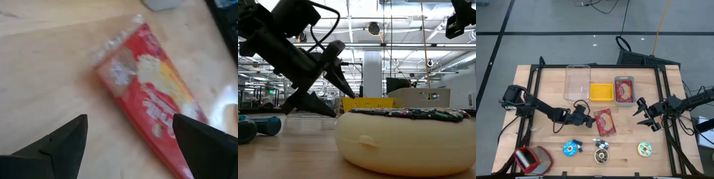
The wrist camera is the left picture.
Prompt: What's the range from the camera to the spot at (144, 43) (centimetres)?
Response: Around 15.4cm

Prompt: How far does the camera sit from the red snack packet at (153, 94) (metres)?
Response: Around 0.144m

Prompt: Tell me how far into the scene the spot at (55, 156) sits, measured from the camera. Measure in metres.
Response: Around 0.061m

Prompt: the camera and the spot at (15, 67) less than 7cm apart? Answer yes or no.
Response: No

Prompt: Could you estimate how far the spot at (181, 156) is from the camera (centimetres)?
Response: Around 14.8cm

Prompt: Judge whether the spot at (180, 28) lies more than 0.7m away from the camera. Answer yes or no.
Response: No

